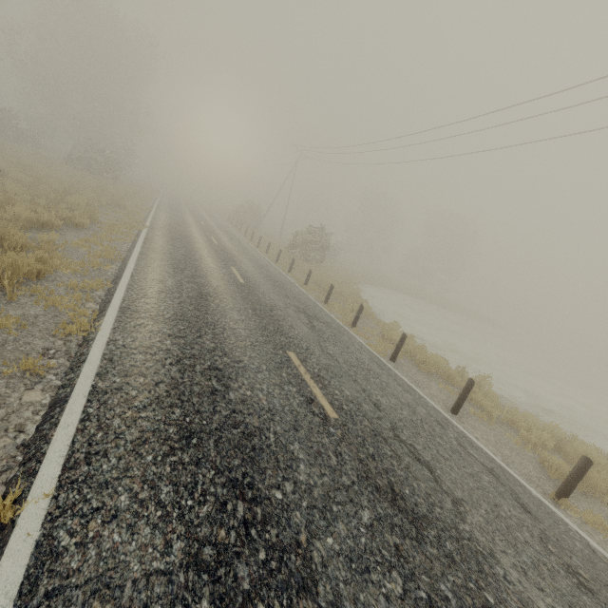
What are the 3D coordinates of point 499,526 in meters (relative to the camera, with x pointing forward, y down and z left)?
(4.16, 3.05, -2.67)

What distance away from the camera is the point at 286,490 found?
11.2ft

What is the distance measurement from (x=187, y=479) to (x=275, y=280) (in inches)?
452

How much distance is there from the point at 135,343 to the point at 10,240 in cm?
471

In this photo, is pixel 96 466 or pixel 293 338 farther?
pixel 293 338

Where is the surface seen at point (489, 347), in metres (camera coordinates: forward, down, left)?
(24.39, 3.47, -14.90)

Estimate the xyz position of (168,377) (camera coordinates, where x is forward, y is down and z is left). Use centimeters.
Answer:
(461, 112, 205)

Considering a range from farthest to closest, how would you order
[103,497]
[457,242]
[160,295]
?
[457,242]
[160,295]
[103,497]

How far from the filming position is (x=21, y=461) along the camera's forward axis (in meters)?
2.90

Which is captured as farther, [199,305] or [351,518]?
[199,305]

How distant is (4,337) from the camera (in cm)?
443

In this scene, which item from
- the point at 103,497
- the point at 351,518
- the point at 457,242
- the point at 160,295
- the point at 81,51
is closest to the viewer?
the point at 103,497

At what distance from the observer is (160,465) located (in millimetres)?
3199

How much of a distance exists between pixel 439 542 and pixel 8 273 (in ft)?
26.1

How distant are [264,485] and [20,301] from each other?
5.48 m

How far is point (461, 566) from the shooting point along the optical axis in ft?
10.9

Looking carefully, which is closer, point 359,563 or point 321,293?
point 359,563

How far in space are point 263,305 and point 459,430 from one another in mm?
6204

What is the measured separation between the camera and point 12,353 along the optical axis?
4.20 metres

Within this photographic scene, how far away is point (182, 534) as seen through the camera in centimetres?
265

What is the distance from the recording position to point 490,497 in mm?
4742
